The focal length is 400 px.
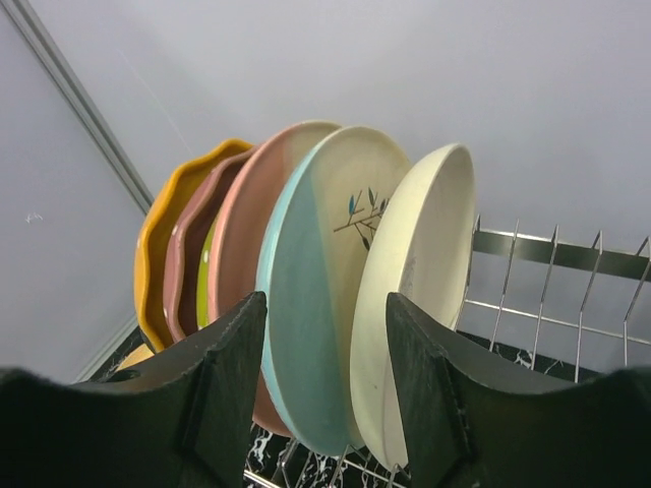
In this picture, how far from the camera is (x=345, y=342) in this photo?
23.2cm

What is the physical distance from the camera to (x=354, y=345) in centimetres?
18.1

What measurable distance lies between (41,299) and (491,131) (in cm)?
81.7

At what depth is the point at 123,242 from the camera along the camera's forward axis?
865 millimetres

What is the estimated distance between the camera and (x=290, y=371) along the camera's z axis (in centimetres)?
19.2

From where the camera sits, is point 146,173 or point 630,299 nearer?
point 630,299

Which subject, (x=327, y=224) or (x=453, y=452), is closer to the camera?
(x=453, y=452)

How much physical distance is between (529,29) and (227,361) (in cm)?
36.9

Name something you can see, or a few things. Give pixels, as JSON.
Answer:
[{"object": "cream plate", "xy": [417, 295]}]

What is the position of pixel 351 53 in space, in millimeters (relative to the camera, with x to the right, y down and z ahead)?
(23, -206, 419)

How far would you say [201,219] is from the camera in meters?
0.234

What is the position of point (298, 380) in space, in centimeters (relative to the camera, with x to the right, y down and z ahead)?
(-1.5, 6.5, 19.6)

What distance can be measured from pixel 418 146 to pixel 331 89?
121 millimetres

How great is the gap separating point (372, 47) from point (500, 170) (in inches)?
7.46

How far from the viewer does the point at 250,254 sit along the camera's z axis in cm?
21.1

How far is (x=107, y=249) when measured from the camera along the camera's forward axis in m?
0.836

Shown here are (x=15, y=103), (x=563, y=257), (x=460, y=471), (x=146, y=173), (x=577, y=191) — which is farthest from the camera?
(x=146, y=173)

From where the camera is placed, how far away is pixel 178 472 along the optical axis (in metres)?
0.067
